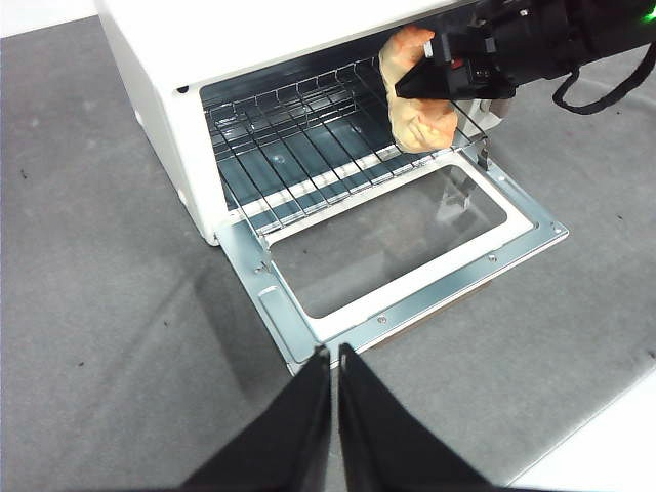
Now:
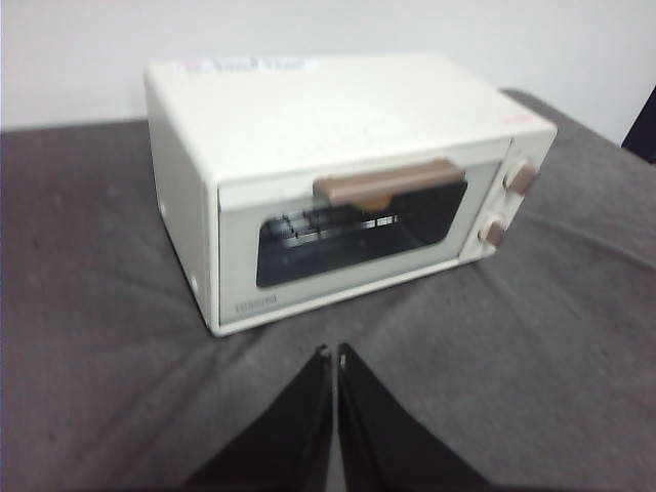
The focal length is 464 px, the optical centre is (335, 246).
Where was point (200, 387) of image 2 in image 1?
[211, 299]
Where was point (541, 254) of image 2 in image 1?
[555, 115]
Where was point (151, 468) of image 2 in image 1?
[177, 378]
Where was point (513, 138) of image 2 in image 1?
out of view
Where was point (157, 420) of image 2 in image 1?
[175, 334]
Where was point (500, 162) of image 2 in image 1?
hidden
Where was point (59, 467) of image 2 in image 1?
[92, 387]
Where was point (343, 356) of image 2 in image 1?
on the gripper
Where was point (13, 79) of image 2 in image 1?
out of view
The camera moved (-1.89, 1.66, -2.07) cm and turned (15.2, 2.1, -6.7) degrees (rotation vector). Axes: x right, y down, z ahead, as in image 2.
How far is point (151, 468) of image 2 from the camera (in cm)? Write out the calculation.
Match in image 1: (177, 378)
Lens distortion: small
Without the rotation = (177, 378) rotated by (-15.2, -2.1, 6.7) degrees = (114, 504)
Parallax in x = 114 - 151 = -37 px
Pixels from centre = 114 - 335 = -221 px
Depth = (focal length * move right - pixels from centre * move ahead) / parallax = (464 * (-1.89) - (-221) * (-2.07)) / (-37) = (-876.96 - 457.47) / (-37) = -1334.43 / (-37) = 36.1 cm
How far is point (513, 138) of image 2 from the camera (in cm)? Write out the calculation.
Match in image 1: out of view, so can't triangulate
Depth ≈ 44.3 cm
